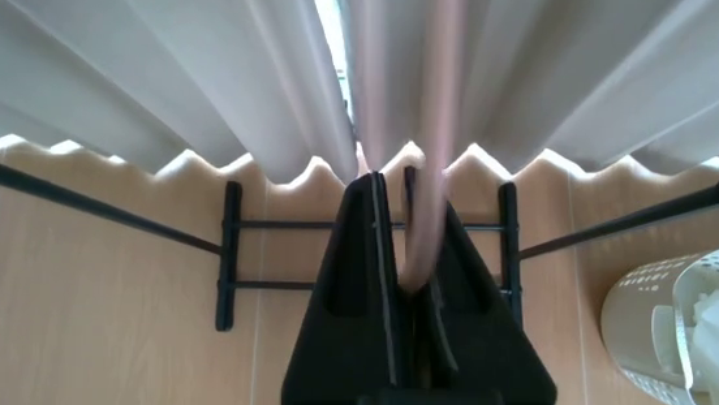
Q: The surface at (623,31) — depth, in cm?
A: 55.5 cm.
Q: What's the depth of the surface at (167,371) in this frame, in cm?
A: 110.3 cm.
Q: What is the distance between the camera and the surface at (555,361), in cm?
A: 106.0 cm.
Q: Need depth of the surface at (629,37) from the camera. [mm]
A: 554 mm.
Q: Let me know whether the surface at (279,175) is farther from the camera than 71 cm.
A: Yes.
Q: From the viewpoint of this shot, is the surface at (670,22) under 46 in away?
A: Yes.
